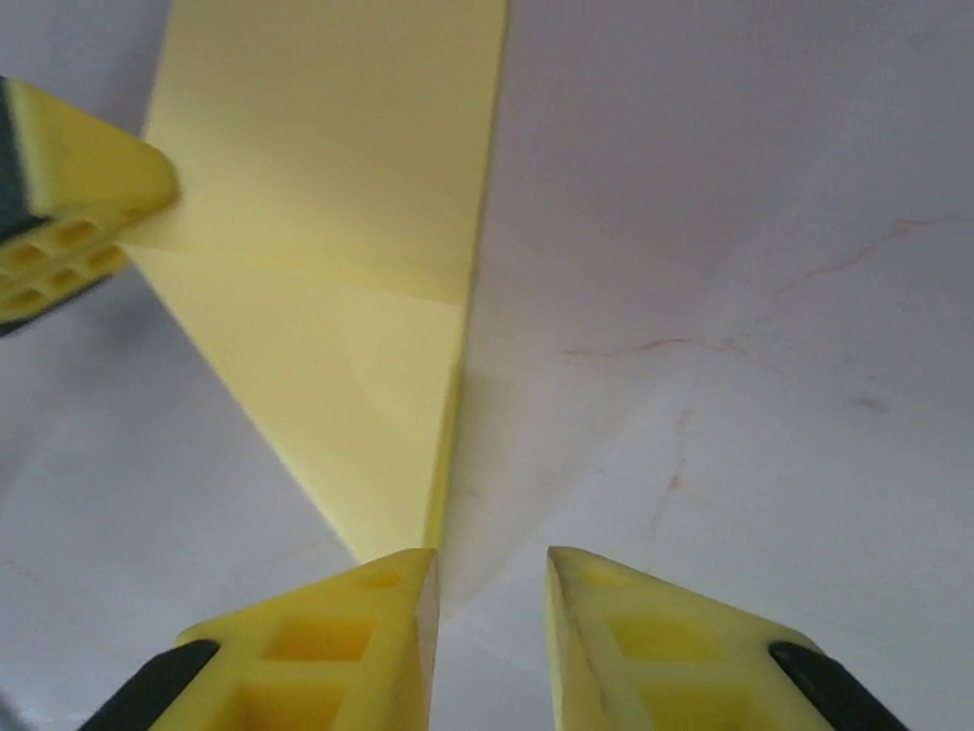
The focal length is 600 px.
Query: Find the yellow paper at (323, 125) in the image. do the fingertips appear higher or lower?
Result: lower
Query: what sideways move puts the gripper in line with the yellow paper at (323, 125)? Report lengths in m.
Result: left: 0.051 m
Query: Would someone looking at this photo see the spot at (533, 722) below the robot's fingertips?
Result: yes
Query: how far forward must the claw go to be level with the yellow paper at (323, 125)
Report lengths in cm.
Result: 12.3 cm
